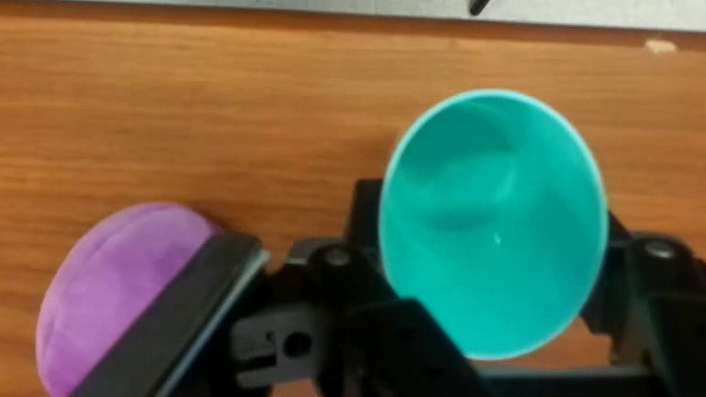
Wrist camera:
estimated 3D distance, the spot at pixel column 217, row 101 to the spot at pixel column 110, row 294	3in
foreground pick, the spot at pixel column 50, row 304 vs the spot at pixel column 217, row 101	The spot at pixel column 50, row 304
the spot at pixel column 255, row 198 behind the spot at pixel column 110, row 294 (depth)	2in
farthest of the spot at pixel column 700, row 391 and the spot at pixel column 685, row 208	The spot at pixel column 685, row 208
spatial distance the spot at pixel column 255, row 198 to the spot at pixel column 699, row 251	7in
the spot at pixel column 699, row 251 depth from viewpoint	10in
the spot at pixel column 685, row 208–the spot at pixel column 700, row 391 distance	8in
